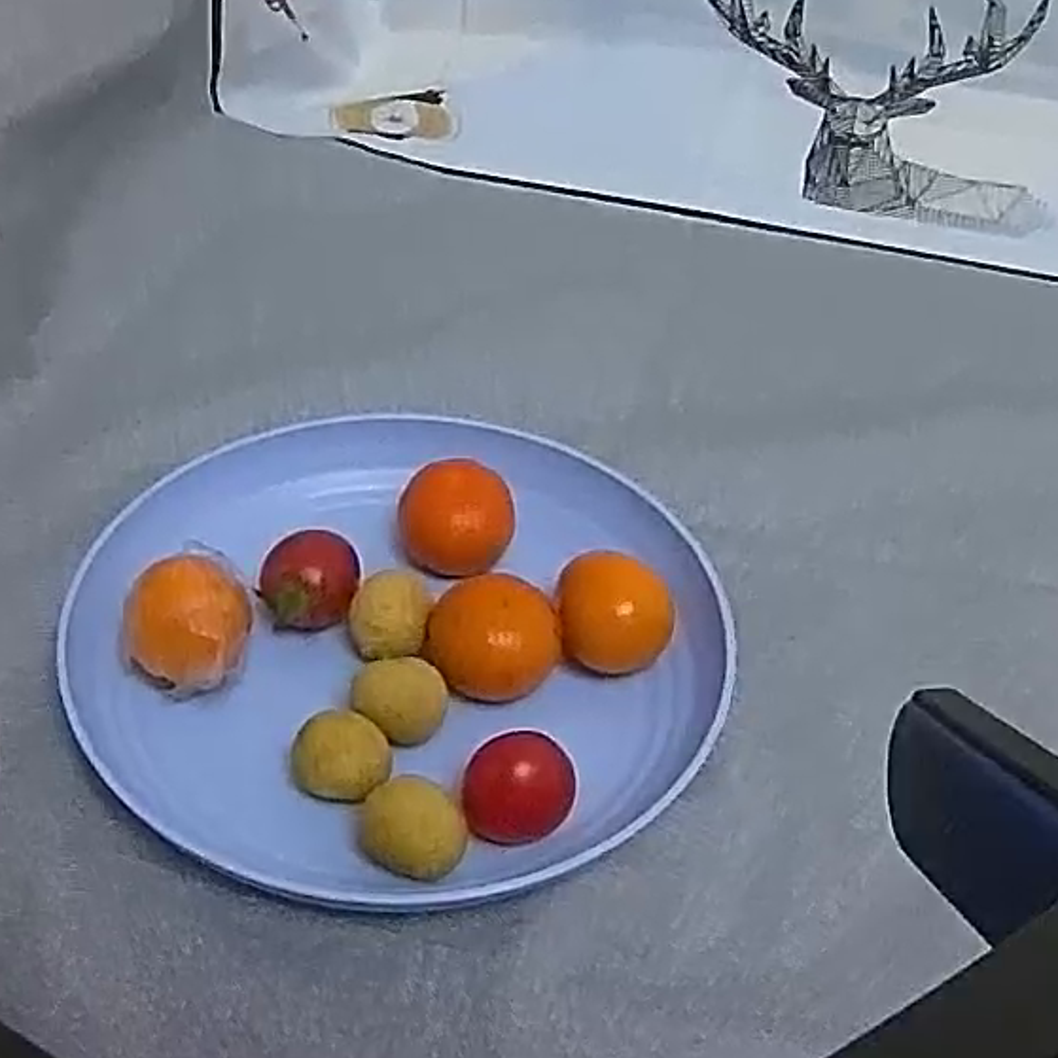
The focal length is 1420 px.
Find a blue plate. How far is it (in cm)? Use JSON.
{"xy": [657, 758], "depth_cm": 38.2}
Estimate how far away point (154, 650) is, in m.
0.399
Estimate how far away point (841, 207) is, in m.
0.657
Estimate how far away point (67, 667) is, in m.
0.387
